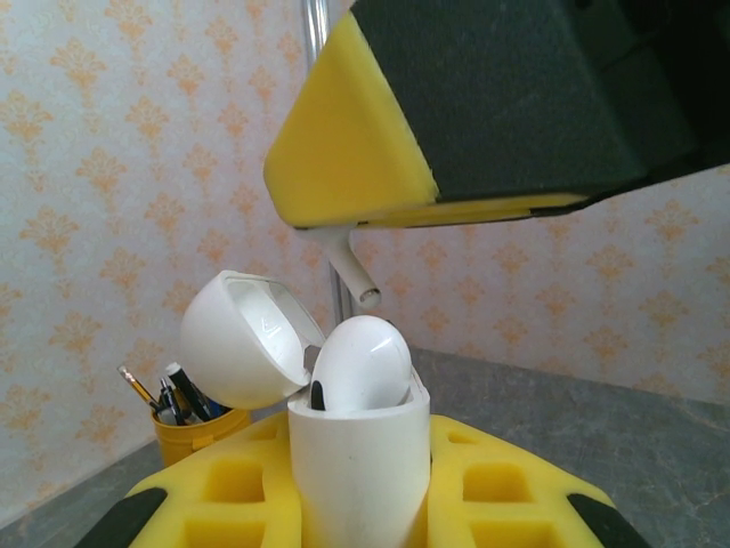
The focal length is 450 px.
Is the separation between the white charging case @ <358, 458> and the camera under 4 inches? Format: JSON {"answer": true}
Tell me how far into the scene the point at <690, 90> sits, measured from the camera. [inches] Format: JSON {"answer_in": 2.9}
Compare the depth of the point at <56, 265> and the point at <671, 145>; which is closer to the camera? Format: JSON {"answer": "point at <671, 145>"}
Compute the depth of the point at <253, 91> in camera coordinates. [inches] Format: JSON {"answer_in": 28.6}
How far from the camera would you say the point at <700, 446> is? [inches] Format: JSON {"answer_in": 18.9}
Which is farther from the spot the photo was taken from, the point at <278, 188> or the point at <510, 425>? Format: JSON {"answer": "point at <510, 425>"}
